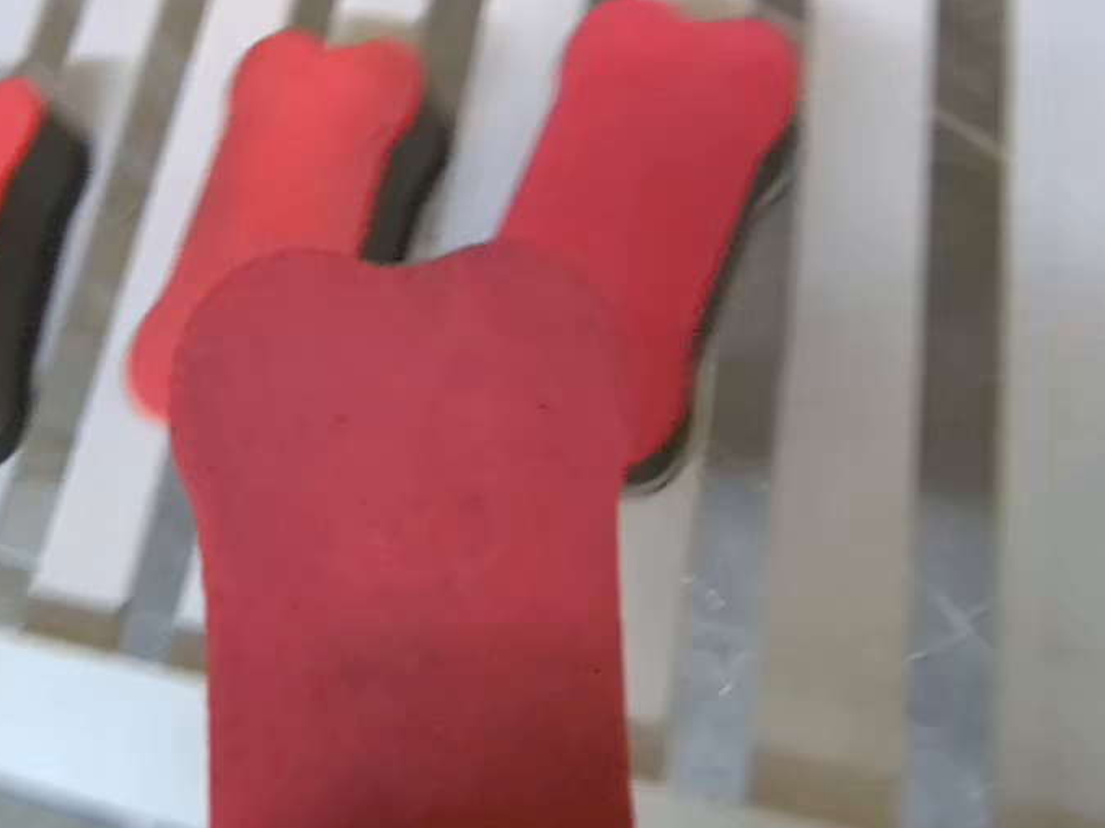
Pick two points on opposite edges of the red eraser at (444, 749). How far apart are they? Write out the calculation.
Physical span ≈ 3.2 cm
Edge pixels: (210, 756), (627, 744)
Span in pixels = √((627 − 210)² + (756 − 744)²) = 417 px
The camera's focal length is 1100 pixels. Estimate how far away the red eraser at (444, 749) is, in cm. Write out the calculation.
Distance from the camera = focal length × physical span ÷ span in pixels = 1100 × 3.2 ÷ 417 = 8.4 cm
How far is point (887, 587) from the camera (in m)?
0.16
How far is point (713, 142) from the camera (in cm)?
16.9
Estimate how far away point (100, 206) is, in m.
0.23
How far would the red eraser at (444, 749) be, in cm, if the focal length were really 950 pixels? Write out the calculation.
Distance from the camera = focal length × physical span ÷ span in pixels = 950 × 3.2 ÷ 417 = 7.3 cm
